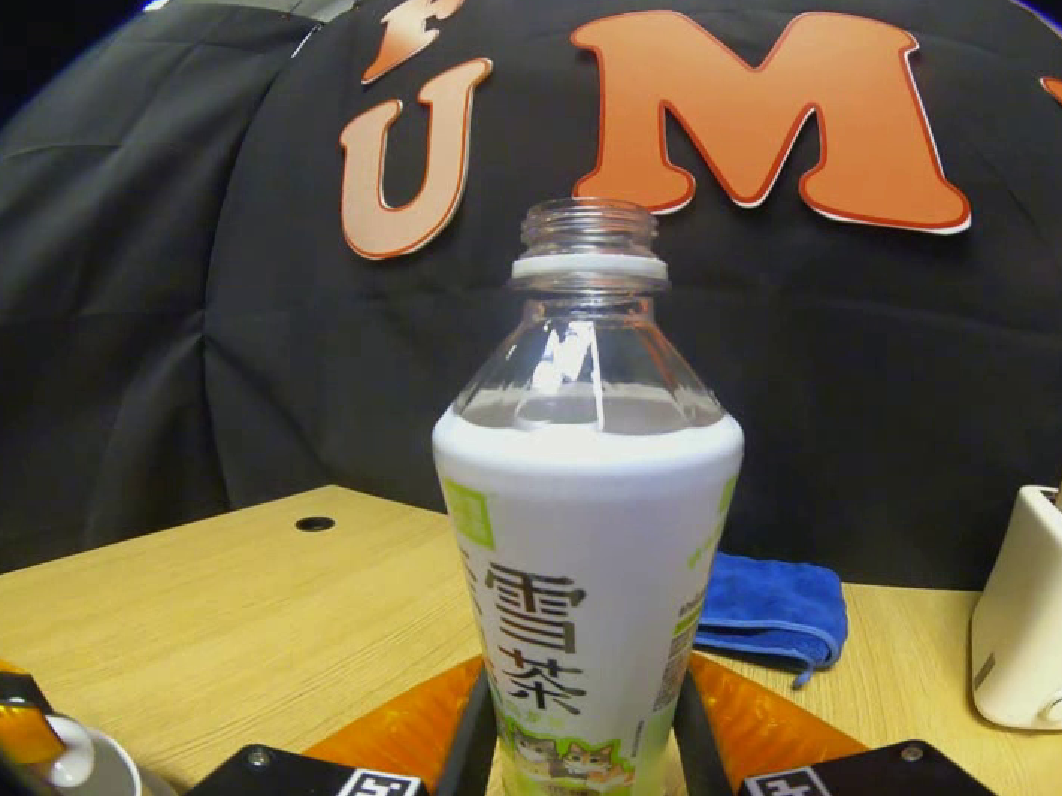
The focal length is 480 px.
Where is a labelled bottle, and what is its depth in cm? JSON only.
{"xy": [586, 442], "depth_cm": 6.8}
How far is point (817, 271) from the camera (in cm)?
32.6
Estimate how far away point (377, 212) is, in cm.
48.9
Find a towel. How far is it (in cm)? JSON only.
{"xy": [772, 602], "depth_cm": 30.9}
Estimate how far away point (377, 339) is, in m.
0.545
